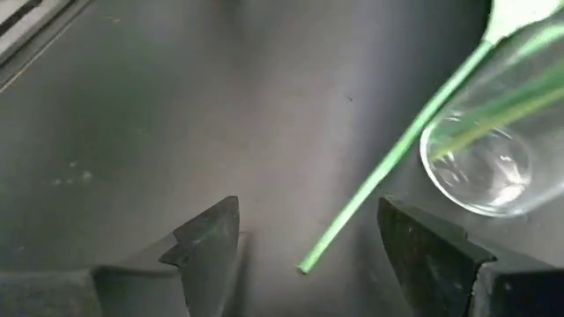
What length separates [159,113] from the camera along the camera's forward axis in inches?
6.35

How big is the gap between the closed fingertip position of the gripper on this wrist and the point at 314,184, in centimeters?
3.2

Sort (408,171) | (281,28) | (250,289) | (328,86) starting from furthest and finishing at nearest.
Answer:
(281,28) > (328,86) > (408,171) > (250,289)

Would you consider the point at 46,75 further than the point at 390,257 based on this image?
Yes

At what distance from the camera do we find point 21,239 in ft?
0.420

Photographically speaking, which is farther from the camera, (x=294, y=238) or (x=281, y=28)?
(x=281, y=28)

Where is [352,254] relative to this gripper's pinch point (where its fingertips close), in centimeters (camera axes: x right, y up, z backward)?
(1.8, -2.4, -1.6)

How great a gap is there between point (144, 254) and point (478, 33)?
0.233 m

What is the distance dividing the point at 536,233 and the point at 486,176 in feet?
0.129

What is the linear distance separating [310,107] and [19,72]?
181mm

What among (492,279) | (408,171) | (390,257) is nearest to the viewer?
(492,279)

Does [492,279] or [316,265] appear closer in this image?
[492,279]

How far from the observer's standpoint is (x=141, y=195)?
138mm

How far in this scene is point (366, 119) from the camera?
0.522 ft

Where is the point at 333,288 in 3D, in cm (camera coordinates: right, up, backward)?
(1.9, -5.4, -11.9)

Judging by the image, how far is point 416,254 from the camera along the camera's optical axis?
0.080 meters

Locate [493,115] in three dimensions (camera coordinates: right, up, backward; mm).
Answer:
(85, 18, -116)

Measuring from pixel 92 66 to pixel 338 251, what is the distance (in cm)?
18.3

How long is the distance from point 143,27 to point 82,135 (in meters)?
0.089

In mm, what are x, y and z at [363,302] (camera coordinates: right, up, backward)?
(31, -59, -117)

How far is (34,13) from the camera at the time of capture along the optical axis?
19.8 centimetres

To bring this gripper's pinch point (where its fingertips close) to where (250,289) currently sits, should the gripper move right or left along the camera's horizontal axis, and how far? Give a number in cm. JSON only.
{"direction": "left", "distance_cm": 2.6}

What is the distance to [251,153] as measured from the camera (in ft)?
0.489

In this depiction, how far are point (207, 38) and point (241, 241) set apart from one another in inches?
5.41

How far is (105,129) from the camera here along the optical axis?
0.156m

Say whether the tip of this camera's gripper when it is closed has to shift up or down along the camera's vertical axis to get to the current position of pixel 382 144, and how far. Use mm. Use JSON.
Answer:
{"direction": "up", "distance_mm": 26}

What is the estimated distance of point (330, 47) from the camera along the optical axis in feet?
0.610
